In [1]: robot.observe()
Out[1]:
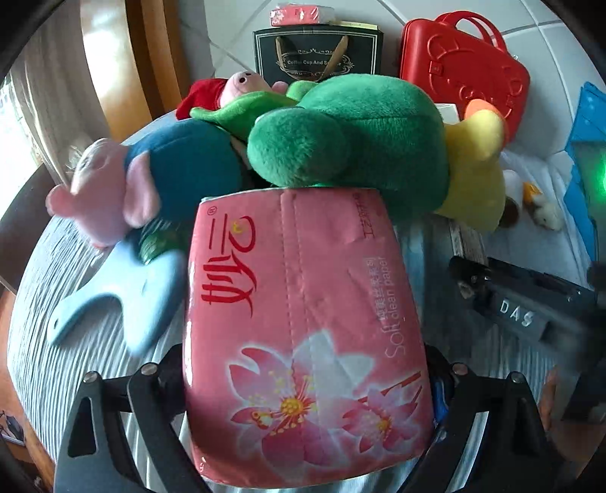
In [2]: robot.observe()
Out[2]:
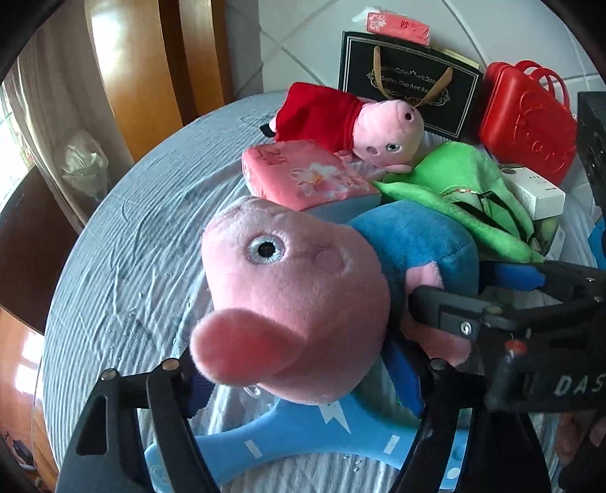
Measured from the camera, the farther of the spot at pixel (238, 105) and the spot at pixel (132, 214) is the spot at pixel (238, 105).
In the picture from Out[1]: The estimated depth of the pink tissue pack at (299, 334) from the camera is 74 mm.
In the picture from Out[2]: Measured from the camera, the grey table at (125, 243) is 214 mm away.
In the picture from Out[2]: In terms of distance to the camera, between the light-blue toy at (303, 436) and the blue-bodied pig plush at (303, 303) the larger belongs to the light-blue toy.
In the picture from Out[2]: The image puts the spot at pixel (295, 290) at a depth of 82 mm.
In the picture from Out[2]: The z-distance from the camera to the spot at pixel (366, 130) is 229 mm.
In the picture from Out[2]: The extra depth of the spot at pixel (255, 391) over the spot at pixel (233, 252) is 53 mm.
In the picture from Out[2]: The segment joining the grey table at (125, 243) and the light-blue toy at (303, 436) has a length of 263 mm.
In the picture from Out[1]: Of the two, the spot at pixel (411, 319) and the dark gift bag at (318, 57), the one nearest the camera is the spot at pixel (411, 319).
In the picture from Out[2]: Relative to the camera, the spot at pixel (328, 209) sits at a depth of 167 mm.
